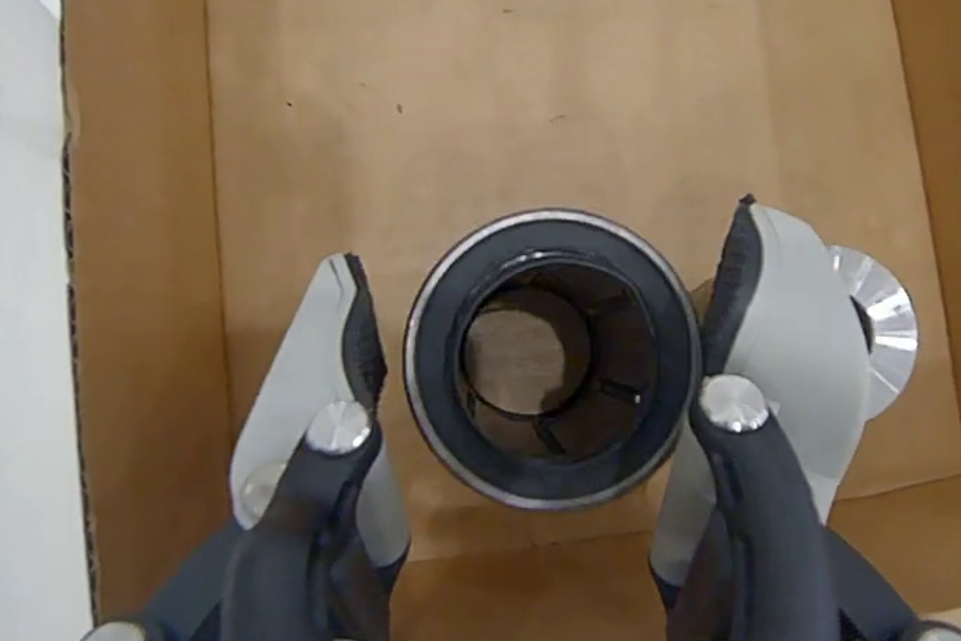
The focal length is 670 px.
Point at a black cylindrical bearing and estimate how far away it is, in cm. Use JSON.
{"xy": [549, 352], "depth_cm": 17.1}
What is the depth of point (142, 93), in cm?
14.1
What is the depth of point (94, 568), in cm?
10.7
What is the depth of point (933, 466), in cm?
18.9
